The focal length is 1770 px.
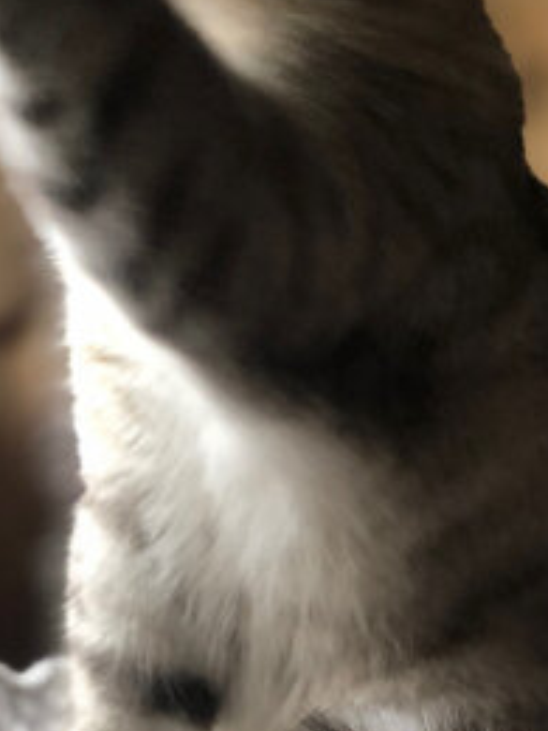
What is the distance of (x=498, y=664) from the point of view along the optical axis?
0.48m

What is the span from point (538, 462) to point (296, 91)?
0.40 ft

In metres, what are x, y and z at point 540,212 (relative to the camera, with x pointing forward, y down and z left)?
(0.48, -0.04, -0.07)

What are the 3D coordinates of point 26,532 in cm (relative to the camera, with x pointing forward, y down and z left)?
(86, 8, 12)

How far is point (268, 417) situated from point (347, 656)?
91 mm

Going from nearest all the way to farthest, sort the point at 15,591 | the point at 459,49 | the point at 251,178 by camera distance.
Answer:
the point at 251,178
the point at 459,49
the point at 15,591

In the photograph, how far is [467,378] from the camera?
18.0 inches

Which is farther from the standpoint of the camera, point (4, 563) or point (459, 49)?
point (4, 563)

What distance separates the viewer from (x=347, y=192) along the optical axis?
0.41 meters

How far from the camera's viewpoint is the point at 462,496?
0.47 metres

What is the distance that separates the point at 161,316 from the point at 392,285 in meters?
0.07

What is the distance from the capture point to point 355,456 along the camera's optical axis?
454 millimetres

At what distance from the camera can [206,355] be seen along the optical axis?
0.40 m

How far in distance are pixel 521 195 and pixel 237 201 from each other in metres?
0.12

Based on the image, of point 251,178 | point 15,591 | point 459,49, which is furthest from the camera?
point 15,591

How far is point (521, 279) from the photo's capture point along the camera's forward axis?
468mm

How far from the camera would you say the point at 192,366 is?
410mm

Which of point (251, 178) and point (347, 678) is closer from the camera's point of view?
point (251, 178)

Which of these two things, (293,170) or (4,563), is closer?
(293,170)

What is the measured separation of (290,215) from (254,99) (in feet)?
0.09

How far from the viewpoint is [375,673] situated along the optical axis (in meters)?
0.49

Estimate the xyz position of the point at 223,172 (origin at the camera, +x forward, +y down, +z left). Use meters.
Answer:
(0.37, -0.04, 0.01)

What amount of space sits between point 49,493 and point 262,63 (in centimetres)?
34
